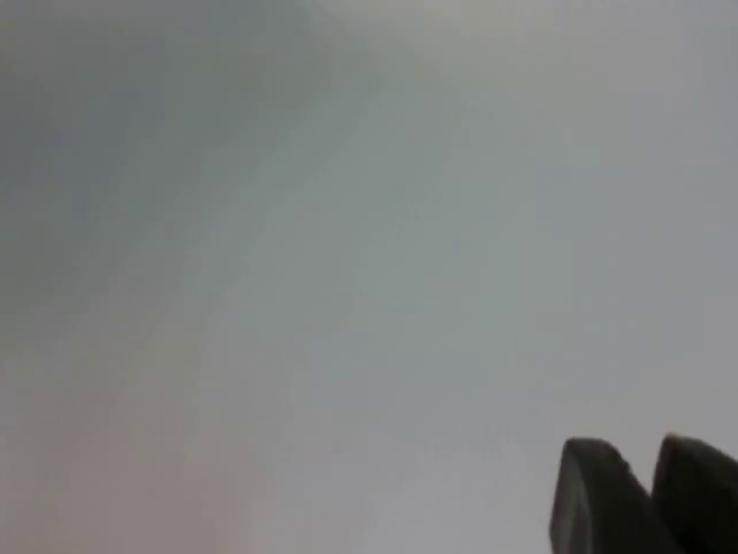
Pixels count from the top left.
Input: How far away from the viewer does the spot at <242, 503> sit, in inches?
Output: Somewhere near 13.0in.
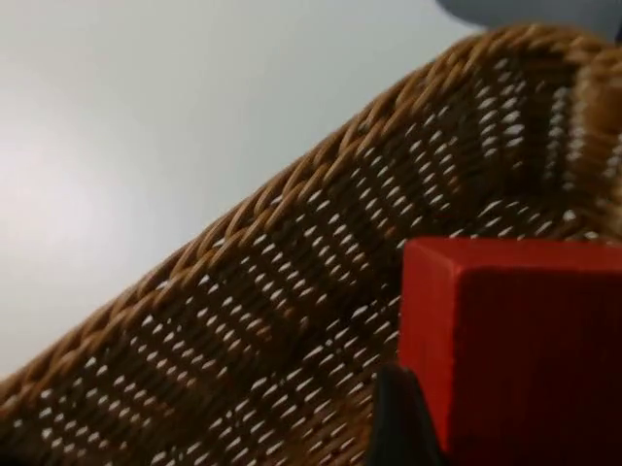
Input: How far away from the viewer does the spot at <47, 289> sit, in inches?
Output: Somewhere near 15.5in.
